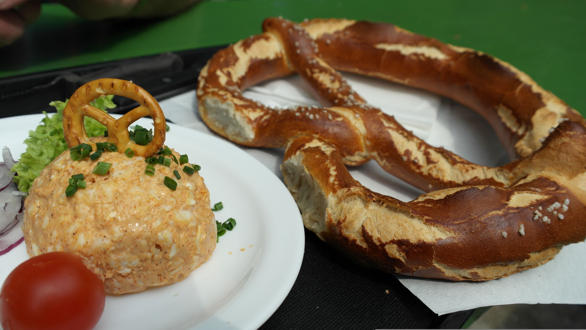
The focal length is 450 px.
<question>What's the actual width across the cheese spread mound at <122, 220>? Report lengths in mm.</question>
<answer>~77 millimeters</answer>
<question>From the camera, how far is the green lettuce leaf at <52, 142>? Report lengths in mm.</question>
<answer>~226 millimeters</answer>
